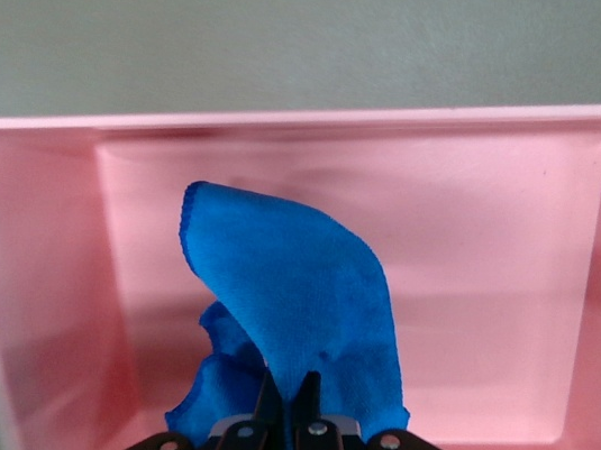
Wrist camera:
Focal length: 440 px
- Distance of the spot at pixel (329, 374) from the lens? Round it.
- 6 inches
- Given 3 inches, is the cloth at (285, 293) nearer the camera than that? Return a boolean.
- false
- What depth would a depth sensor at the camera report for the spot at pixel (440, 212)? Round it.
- 10 inches
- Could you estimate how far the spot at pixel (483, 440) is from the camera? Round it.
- 12 inches
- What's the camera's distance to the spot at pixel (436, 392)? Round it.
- 12 inches
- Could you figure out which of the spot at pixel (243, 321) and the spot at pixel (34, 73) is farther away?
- the spot at pixel (34, 73)
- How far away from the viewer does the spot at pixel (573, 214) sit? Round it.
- 10 inches
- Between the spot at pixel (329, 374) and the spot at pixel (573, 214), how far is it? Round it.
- 8 inches
